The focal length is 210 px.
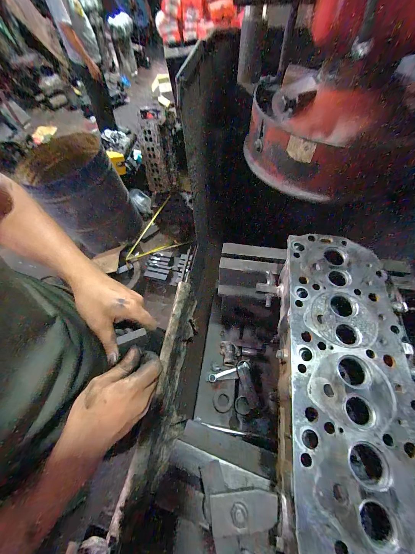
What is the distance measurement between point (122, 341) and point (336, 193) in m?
0.503

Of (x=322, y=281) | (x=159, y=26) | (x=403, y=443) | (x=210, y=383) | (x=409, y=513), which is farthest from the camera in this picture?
(x=159, y=26)

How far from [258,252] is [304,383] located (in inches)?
12.44

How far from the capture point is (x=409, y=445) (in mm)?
253

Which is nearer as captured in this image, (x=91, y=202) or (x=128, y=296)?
(x=128, y=296)

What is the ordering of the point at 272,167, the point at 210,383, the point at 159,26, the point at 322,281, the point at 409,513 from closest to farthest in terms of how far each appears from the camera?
the point at 409,513, the point at 322,281, the point at 272,167, the point at 210,383, the point at 159,26

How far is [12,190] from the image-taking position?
0.322m

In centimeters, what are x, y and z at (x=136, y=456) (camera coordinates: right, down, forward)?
(-18.0, 45.2, 53.8)

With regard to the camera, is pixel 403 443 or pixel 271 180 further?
pixel 271 180

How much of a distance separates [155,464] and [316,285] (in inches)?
26.49

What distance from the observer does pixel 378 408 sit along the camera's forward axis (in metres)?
0.275

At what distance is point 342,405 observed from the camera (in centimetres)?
27.8

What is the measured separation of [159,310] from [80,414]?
4.547 feet

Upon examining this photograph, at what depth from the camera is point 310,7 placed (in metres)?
0.363

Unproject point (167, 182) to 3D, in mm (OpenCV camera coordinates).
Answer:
(-352, -826, 1867)

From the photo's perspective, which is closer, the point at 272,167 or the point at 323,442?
the point at 323,442

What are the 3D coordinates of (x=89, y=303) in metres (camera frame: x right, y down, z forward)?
(-0.159, 0.036, 0.289)

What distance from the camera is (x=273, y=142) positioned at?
44.3 centimetres

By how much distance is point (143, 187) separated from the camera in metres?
1.972

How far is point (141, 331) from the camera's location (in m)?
0.286

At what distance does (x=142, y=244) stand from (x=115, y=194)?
463 millimetres

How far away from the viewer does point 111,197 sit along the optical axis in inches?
70.51

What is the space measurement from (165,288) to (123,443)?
1134 millimetres
